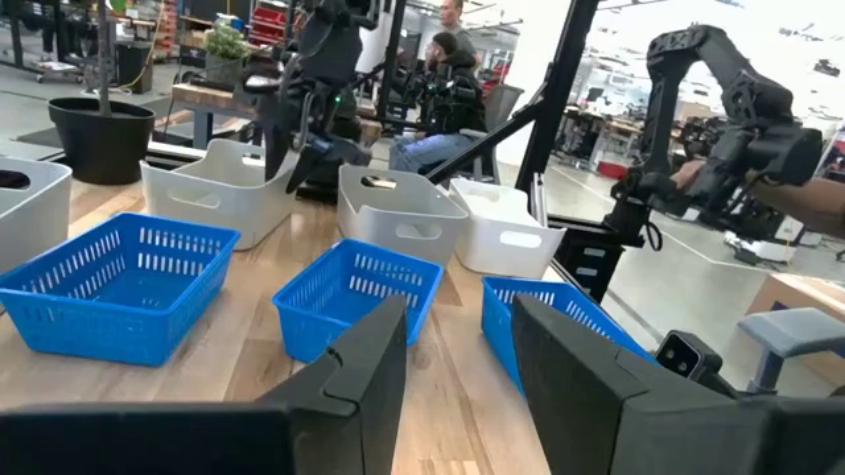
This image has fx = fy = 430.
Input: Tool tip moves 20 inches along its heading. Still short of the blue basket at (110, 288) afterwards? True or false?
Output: False.
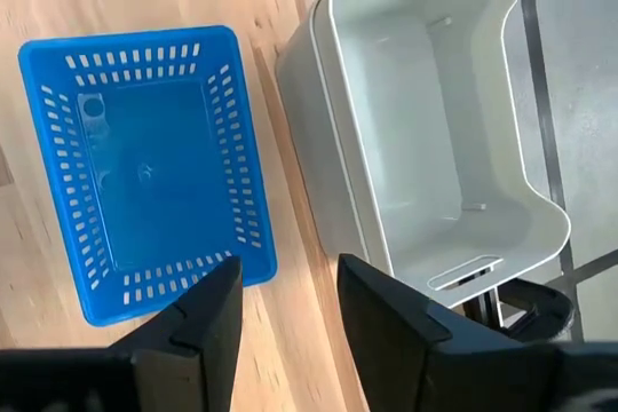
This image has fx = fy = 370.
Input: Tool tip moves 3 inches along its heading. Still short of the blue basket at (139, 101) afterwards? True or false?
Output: True.
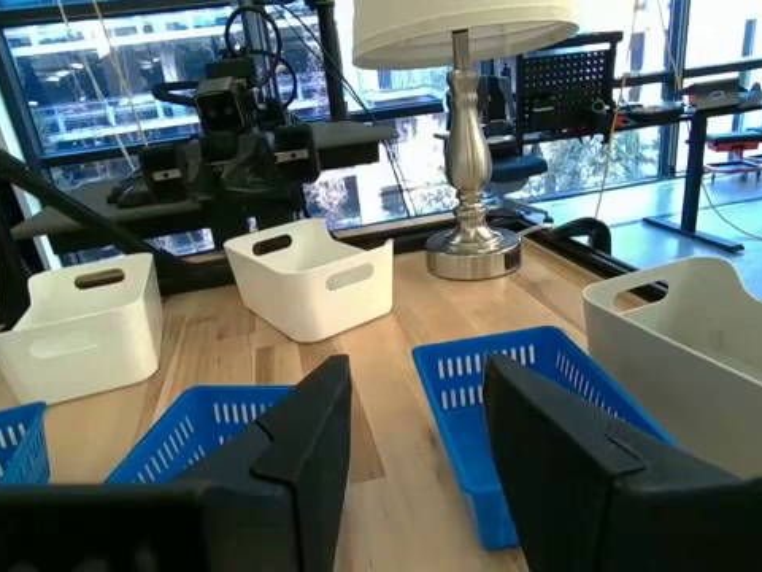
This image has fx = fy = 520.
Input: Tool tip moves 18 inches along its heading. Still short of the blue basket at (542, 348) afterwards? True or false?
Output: False.
